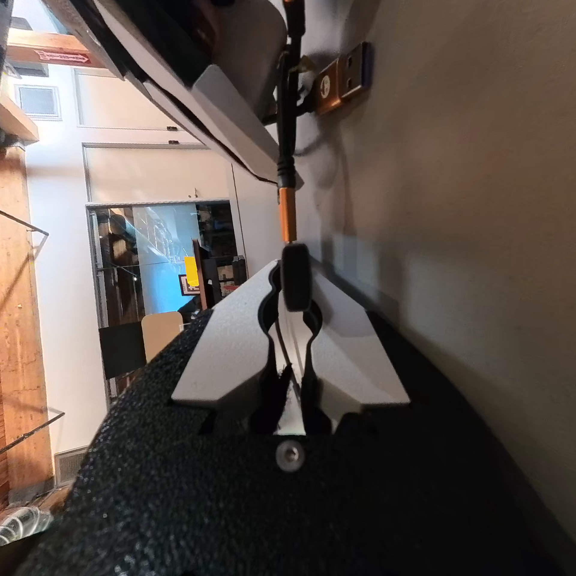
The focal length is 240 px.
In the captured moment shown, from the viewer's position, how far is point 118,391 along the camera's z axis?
135.39 inches

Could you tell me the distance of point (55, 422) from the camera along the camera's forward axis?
3.104 metres

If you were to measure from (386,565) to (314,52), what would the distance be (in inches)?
7.04

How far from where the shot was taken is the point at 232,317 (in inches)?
3.58

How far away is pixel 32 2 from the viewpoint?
3.080 m

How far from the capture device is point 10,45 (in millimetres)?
2323

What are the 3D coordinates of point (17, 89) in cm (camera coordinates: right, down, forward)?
(-382.2, -280.4, 341.5)

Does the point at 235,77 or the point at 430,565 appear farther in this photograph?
the point at 235,77

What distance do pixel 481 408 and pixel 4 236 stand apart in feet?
15.896

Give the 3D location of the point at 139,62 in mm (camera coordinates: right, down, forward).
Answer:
(-67, -102, 109)

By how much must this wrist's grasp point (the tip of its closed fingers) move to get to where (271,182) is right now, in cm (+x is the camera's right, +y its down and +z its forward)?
(-1.0, -4.5, -1.3)

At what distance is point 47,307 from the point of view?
10.586 ft

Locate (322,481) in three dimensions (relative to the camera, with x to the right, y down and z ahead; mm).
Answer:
(6, 37, 46)

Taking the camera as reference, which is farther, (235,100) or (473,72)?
(235,100)

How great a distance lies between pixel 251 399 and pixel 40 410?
14.843ft

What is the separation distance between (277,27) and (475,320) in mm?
145

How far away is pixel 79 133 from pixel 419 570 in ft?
17.259

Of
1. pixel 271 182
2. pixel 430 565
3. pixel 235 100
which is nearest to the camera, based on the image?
pixel 430 565

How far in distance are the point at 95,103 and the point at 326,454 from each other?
18.010 feet

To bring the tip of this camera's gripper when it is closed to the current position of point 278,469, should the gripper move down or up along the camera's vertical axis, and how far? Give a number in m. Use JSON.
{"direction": "down", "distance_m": 0.051}

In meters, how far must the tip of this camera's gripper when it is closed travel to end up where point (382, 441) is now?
0.113

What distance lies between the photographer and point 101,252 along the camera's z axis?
3552mm

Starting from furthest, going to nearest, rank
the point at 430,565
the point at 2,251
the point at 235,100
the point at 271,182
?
1. the point at 2,251
2. the point at 271,182
3. the point at 235,100
4. the point at 430,565

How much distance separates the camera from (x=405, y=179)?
0.076 m

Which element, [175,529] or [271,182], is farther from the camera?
[271,182]

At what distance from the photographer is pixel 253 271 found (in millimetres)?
419

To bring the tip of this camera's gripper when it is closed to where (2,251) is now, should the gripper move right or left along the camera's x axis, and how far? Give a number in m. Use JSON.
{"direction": "left", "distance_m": 3.650}
